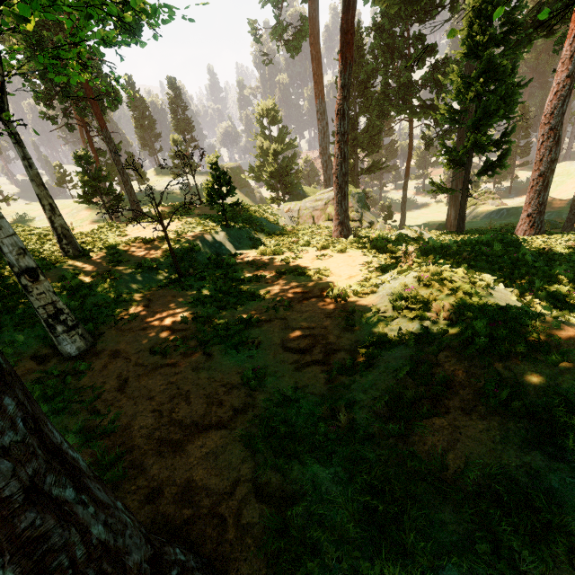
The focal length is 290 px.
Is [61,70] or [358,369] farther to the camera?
[61,70]

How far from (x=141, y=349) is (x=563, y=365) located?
7.60 metres

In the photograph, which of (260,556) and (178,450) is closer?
(260,556)

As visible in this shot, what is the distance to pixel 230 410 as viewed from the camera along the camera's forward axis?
15.3 ft

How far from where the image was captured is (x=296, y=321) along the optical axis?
725cm

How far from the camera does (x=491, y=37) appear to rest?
15008 mm

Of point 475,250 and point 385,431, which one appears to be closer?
point 385,431

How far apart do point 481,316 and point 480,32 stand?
1824 cm

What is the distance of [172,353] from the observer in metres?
6.29

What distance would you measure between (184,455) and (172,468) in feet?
0.66

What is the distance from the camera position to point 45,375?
611 cm

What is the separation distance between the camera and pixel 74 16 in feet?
33.1

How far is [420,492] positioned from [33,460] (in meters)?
3.37

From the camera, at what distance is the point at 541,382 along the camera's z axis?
3.77 meters

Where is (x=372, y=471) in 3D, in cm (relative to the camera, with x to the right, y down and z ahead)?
(99, 214, 335)

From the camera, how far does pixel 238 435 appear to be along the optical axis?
4.14 m

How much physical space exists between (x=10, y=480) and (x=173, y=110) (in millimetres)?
66005

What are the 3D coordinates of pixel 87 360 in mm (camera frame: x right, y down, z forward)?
(-4468, 1637, 6426)

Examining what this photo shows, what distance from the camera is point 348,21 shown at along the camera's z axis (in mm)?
11234

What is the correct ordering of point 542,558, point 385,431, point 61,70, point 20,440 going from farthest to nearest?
1. point 61,70
2. point 385,431
3. point 542,558
4. point 20,440

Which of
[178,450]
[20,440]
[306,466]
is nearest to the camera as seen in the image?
[20,440]

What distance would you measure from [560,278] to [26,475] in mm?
11068

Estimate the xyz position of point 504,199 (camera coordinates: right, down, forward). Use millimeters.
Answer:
(43748, -17662, 57969)
